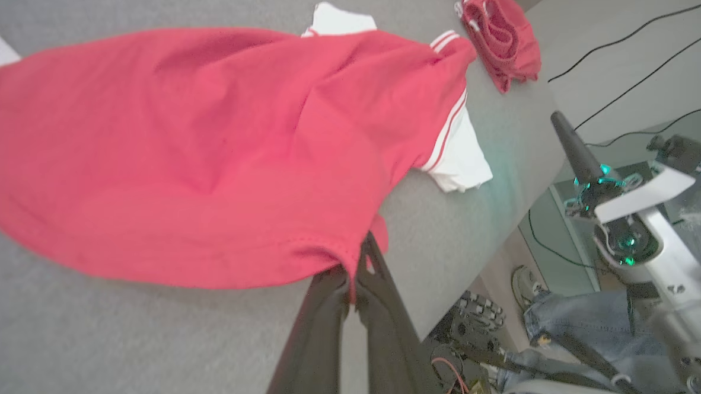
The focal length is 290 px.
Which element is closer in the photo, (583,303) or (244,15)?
(244,15)

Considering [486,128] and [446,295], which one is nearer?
[446,295]

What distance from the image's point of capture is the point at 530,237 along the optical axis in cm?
109.7

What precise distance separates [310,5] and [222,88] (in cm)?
15.6

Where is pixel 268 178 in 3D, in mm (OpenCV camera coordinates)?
(-59, -13, 211)

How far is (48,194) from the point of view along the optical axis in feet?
0.532

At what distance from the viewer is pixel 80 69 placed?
0.177 m

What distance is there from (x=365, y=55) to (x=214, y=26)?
0.433 feet

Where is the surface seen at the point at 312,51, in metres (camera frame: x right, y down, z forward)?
(-0.031, -0.122, 0.248)

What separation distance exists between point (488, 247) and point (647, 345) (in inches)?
27.43

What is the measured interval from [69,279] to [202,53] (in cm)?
17.1

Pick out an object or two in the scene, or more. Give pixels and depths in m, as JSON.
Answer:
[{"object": "garment", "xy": [207, 151], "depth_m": 0.206}]

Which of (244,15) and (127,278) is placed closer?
(127,278)

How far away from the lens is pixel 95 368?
15.9cm

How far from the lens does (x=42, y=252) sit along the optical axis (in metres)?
0.157

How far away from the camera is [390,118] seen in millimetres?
278

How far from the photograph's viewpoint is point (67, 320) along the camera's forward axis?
0.516ft

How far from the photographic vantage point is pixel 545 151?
1.720 feet
